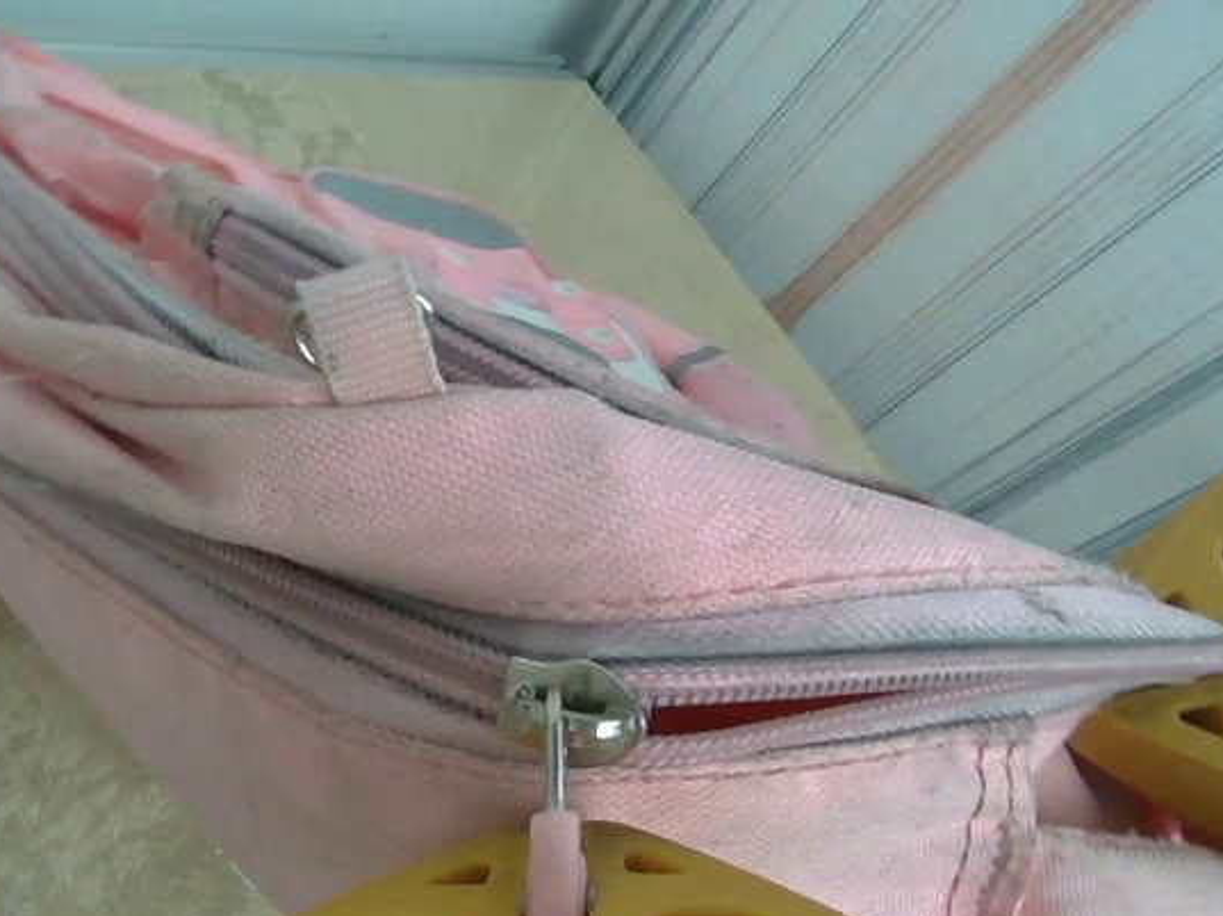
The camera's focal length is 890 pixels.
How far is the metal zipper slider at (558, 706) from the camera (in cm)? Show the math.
Physical size ≈ 1.3 cm
Edges: (522, 658), (604, 765)
Size in pixels = √((604 - 522)² + (765 - 658)²) = 135 px
Distance = focal length × physical size / size in pixels = 890 × 1.3 / 135 = 8.6 cm
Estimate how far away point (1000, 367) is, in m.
0.655
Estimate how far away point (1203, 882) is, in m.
0.119
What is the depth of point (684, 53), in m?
0.717
